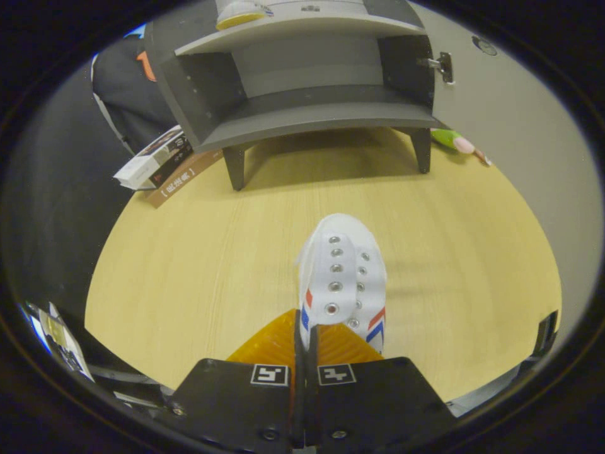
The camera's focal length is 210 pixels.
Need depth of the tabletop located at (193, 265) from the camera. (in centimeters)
24.3 centimeters

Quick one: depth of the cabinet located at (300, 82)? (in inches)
12.8 inches

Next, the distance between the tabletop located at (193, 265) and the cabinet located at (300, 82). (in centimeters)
43.3 centimeters

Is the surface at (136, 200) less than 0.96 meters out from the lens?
yes

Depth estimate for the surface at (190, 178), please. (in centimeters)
37.7 centimeters

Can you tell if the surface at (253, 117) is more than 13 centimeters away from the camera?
yes

